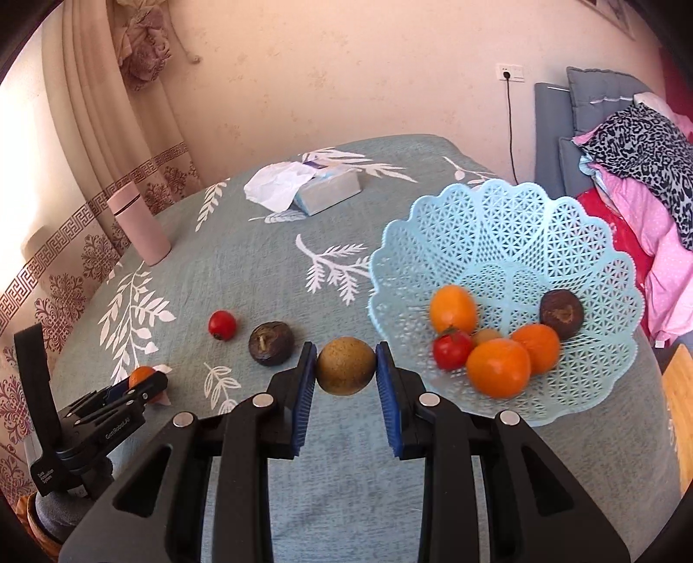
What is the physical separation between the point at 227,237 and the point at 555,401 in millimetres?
435

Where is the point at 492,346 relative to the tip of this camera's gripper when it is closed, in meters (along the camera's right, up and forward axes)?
(0.084, 0.002, 0.002)

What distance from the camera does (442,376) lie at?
0.148m

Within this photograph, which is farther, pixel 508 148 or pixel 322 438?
pixel 508 148

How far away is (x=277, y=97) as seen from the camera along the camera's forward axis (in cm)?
85.0

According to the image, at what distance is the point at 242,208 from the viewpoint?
0.455 meters

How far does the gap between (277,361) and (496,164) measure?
1414 mm

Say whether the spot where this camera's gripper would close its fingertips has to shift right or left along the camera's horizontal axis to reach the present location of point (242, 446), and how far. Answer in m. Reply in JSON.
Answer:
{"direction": "left", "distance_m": 0.027}

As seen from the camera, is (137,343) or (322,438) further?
(137,343)

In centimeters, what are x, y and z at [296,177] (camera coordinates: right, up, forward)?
(-6.3, 14.7, 34.3)

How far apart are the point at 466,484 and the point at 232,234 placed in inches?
16.43

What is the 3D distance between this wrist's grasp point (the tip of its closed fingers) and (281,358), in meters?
0.095

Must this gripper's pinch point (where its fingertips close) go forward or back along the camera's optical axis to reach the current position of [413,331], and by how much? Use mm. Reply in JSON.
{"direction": "forward", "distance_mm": 52}

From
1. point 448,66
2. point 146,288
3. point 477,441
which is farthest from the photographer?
point 448,66

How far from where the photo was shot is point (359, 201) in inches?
14.31

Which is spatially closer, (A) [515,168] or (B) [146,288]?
(B) [146,288]

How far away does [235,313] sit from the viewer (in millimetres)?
269

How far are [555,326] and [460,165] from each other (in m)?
0.344

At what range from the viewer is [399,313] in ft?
0.613

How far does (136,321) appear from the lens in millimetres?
300

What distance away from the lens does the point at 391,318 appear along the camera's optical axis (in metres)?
0.175

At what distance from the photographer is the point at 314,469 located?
14.3 centimetres

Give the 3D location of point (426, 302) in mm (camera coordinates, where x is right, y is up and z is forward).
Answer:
(68, -15, 209)

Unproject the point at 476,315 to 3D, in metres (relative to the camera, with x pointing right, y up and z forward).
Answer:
(0.093, -0.022, 0.169)

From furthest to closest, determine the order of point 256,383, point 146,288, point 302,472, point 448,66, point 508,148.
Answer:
point 508,148 > point 448,66 > point 146,288 > point 256,383 > point 302,472

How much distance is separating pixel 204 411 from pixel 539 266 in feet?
1.072

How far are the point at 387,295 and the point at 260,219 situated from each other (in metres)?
0.288
